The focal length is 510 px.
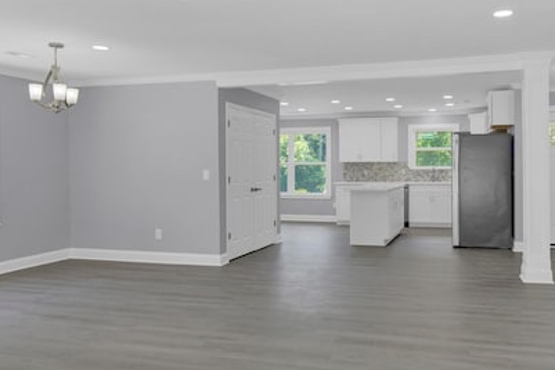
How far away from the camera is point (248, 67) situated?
19.5 ft

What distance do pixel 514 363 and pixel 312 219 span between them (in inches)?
336

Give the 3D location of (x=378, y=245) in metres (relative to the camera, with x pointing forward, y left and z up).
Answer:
(7.87, -1.60, -0.95)

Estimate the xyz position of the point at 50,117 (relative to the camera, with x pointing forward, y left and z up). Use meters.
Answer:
(6.85, 2.93, 0.89)

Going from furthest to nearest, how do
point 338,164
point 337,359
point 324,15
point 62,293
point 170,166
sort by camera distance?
point 338,164, point 170,166, point 62,293, point 324,15, point 337,359

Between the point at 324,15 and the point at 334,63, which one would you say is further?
the point at 334,63

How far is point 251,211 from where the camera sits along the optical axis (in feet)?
24.4

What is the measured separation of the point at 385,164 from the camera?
437 inches

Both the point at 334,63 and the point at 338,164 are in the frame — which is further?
the point at 338,164

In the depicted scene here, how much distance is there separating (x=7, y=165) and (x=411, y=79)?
4.88m

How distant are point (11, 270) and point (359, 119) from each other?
23.2ft

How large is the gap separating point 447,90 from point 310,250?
3.18 m

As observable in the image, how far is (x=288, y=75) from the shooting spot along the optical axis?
5993 millimetres

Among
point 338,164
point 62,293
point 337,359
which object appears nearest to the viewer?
point 337,359

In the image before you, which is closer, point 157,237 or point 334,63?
point 334,63

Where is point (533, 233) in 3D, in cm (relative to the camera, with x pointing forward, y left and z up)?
(511, -268, -51)

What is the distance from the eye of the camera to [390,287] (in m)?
5.09

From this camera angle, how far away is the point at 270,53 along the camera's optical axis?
5198 millimetres

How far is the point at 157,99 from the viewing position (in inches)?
266

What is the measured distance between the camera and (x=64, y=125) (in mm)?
7051

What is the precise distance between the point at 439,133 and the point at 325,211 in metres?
3.04

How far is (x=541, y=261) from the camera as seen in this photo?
16.7ft

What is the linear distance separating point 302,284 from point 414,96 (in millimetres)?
4263
